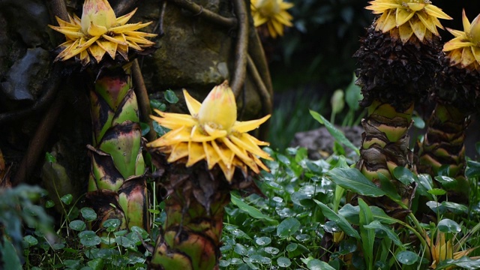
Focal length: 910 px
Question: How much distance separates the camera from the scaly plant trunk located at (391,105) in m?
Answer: roughly 1.68 m

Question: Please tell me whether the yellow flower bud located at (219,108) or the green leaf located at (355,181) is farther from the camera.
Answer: the green leaf

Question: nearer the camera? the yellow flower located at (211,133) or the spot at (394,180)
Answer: the yellow flower located at (211,133)

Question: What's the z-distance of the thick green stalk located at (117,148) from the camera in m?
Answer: roughly 1.74 m

